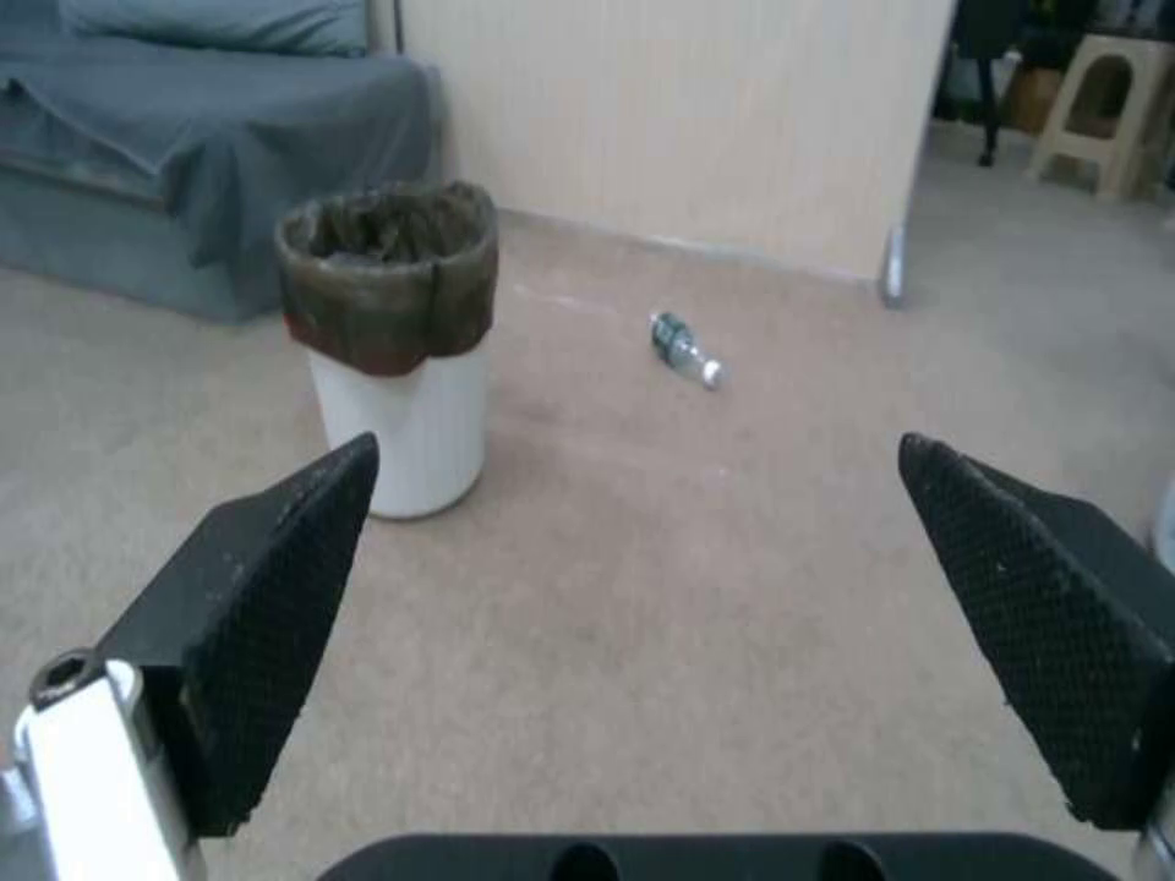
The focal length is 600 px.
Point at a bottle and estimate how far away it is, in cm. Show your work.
Pixel: (675, 344)
Endpoints: (650, 318), (717, 385)
Size in the image = √((717 - 650)² + (385 - 318)²) = 95 px
Physical size ≈ 16.3 cm
Distance = focal length × physical size / size in the image = 600 × 16.3 / 95 = 102.9 cm
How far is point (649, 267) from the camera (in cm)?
144.2
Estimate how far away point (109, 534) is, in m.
0.688
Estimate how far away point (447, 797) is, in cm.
48.5
